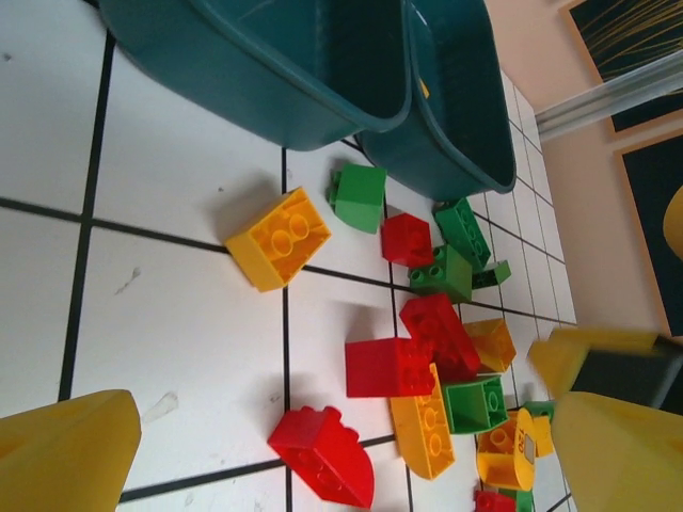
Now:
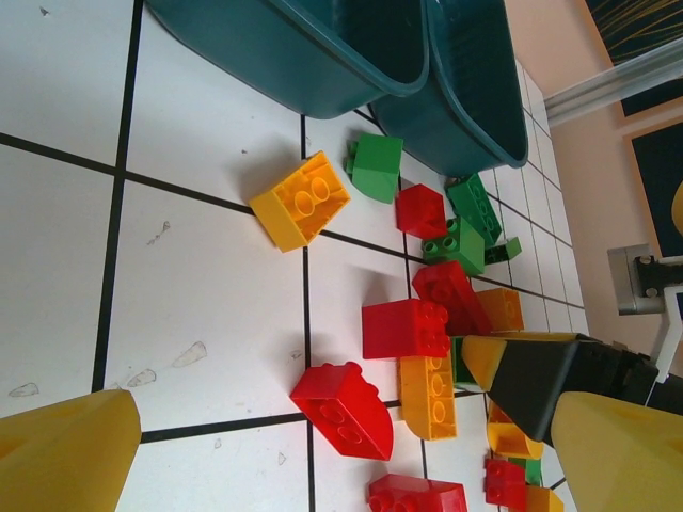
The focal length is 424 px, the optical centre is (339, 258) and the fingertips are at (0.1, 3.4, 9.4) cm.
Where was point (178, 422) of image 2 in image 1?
[148, 480]
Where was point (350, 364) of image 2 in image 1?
[329, 409]
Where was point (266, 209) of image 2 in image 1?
[242, 250]
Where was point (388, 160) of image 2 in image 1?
[371, 192]
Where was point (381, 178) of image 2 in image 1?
[364, 209]
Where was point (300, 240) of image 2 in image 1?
[277, 281]
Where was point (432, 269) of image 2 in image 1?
[419, 302]
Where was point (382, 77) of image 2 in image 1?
[363, 115]
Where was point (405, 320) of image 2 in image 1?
[388, 360]
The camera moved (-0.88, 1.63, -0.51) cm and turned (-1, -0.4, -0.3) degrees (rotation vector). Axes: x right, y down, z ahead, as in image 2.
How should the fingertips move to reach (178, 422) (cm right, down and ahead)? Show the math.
Same point in image 1: (148, 480)
Lens distortion: small
Without the rotation = (148, 480) rotated by (1, 0.4, 0.3) degrees = (152, 469)
Parallax in y = 469 − 422 = 47 px
Pixels from centre = 469 − 258 = 211 px
Depth = (focal length × move down − pixels from centre × move ahead) ÷ parallax = (424 × 1.63 − 211 × (-0.51)) ÷ 47 = (691.12 − (-107.61)) ÷ 47 = 798.73 ÷ 47 = 17.0 cm
Right of the camera = (x − centre x) × depth ÷ focal length = (178 − 339) × 17.0 ÷ 424 = -6.5 cm
Down from the camera = (y − centre y) × depth ÷ focal length = (422 − 258) × 17.0 ÷ 424 = 6.6 cm
Offset = (right, down, depth) − fingertips = (-6.5, 6.6, 17.0) − (0.1, 3.4, 9.4) = (-6.6, 3.2, 7.6) cm
Between the fingers? no
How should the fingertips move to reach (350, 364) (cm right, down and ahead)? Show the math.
Same point in image 1: (329, 409)
Lens distortion: small
Without the rotation = (329, 409) rotated by (1, 0.4, 0.3) degrees = (331, 401)
Parallax in y = 401 − 364 = 37 px
Pixels from centre = 401 − 258 = 143 px
Depth = (focal length × move down − pixels from centre × move ahead) ÷ parallax = (424 × 1.63 − 143 × (-0.51)) ÷ 37 = (691.12 − (-72.93)) ÷ 37 = 764.05 ÷ 37 = 20.6 cm
Right of the camera = (x − centre x) × depth ÷ focal length = (350 − 339) × 20.6 ÷ 424 = 0.5 cm
Down from the camera = (y − centre y) × depth ÷ focal length = (364 − 258) × 20.6 ÷ 424 = 5.2 cm
Offset = (right, down, depth) − fingertips = (0.5, 5.2, 20.6) − (0.1, 3.4, 9.4) = (0.4, 1.8, 11.2) cm
Between the fingers? no
